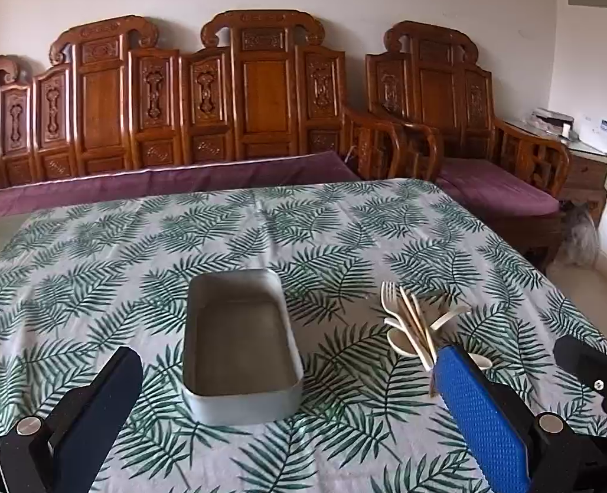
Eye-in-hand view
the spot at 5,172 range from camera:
124.2 centimetres.
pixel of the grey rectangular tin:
240,346
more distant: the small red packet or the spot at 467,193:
No small red packet in view.
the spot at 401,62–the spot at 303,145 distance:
60.9 centimetres.
